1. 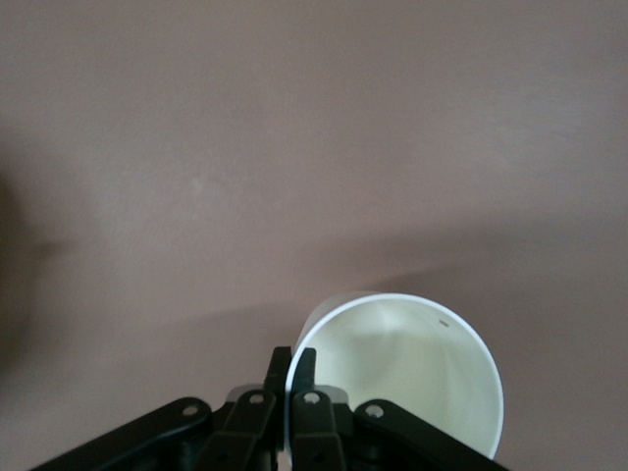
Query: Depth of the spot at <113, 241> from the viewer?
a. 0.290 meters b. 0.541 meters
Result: a.
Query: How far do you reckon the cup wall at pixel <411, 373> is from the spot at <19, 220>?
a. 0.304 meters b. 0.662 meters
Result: a.
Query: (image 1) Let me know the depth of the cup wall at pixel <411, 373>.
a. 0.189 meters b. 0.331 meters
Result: a.
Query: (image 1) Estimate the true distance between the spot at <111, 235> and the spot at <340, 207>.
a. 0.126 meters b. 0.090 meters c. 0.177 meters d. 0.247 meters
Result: c.
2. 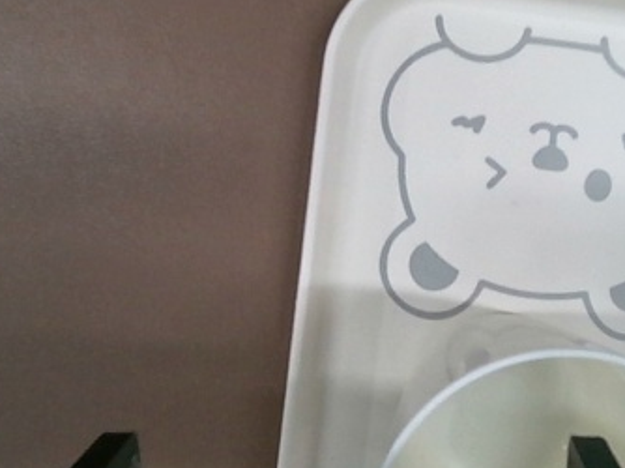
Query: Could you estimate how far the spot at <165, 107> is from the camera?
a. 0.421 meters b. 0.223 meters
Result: b.
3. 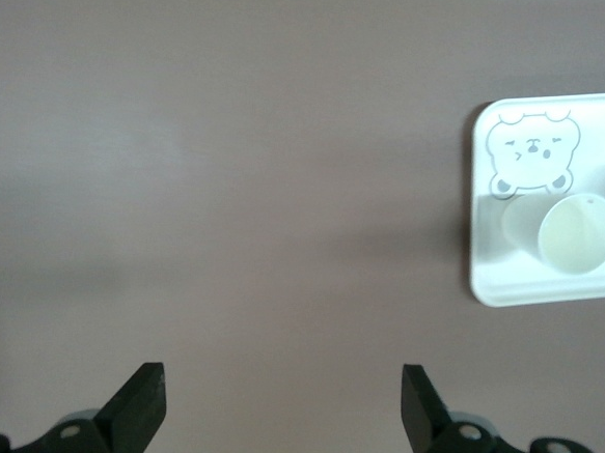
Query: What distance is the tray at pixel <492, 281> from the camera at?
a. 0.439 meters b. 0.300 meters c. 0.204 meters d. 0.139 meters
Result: a.
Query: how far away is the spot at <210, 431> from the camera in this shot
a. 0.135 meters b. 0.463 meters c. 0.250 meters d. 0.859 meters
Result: b.
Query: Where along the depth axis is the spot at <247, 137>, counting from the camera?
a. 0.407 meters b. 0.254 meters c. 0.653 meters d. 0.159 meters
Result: a.
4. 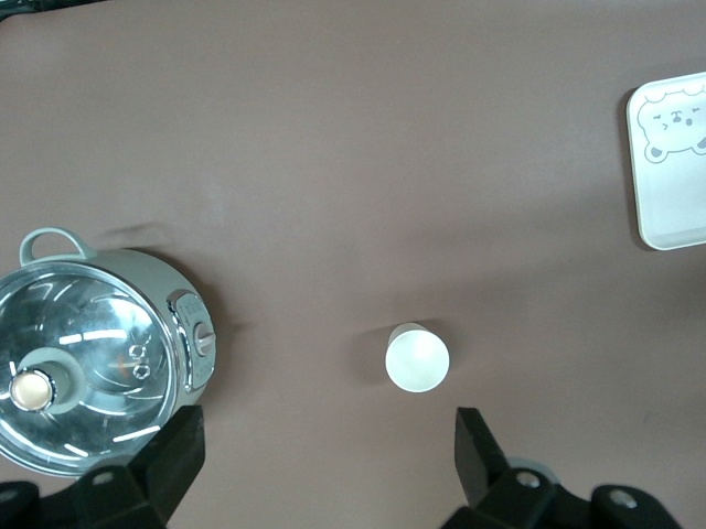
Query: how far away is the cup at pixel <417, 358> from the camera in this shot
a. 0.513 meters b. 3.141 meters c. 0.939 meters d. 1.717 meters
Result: a.
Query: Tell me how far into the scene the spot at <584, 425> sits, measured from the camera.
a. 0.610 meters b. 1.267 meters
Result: a.
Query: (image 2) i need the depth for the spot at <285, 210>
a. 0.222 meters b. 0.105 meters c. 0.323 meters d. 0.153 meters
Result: a.
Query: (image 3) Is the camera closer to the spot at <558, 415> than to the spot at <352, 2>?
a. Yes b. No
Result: b.
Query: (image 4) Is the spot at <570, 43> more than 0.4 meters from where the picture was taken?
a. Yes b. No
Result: a.
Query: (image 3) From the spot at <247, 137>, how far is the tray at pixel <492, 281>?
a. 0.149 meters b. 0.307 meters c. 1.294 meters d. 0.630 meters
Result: b.
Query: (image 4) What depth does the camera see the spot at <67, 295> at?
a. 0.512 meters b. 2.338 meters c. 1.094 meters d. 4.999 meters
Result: a.
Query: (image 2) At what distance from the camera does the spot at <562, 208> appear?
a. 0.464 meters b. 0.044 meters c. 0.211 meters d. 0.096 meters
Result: c.
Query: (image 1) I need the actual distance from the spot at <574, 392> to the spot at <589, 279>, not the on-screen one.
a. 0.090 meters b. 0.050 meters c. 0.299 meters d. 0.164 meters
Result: a.
